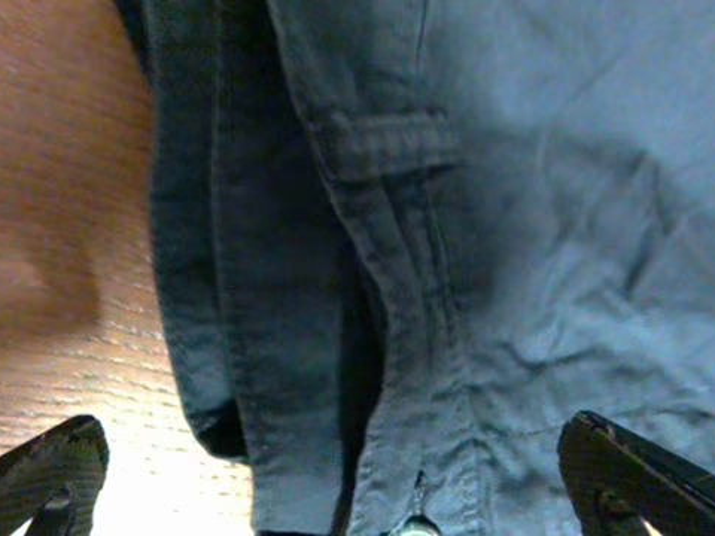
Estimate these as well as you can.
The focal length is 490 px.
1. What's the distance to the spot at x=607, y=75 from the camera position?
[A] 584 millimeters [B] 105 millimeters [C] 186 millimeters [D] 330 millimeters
[C] 186 millimeters
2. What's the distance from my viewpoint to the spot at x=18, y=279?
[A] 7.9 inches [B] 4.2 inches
[B] 4.2 inches
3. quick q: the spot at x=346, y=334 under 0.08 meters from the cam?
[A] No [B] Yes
[A] No
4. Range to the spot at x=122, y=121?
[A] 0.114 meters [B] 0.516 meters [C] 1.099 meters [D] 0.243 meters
[A] 0.114 meters
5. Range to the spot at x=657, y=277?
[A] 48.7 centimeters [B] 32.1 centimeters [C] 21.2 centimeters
[C] 21.2 centimeters
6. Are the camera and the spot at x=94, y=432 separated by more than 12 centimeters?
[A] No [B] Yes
[A] No
